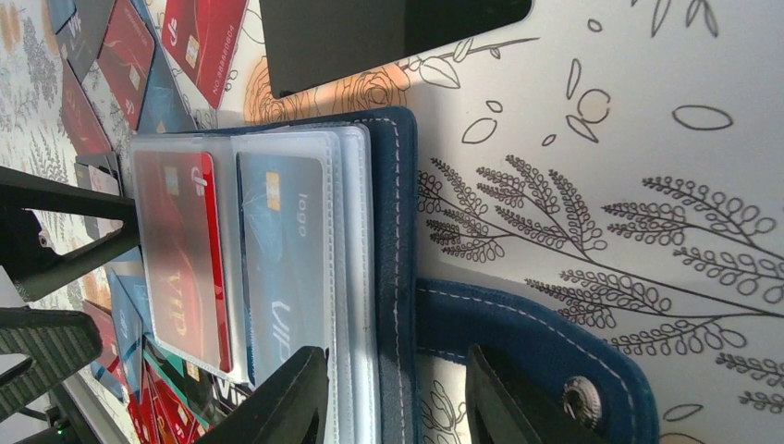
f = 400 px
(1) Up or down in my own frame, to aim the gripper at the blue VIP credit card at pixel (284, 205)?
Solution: Up.
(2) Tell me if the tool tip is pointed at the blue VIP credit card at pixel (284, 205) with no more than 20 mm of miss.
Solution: No.
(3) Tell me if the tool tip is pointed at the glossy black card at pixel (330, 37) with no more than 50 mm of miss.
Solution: No.
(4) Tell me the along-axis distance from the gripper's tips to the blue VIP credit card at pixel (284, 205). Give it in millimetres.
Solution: Approx. 29 mm.
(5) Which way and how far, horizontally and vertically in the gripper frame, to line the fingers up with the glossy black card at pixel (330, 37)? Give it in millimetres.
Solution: Left 21 mm and up 72 mm.
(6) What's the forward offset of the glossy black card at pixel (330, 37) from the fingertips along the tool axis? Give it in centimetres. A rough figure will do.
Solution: 5 cm.
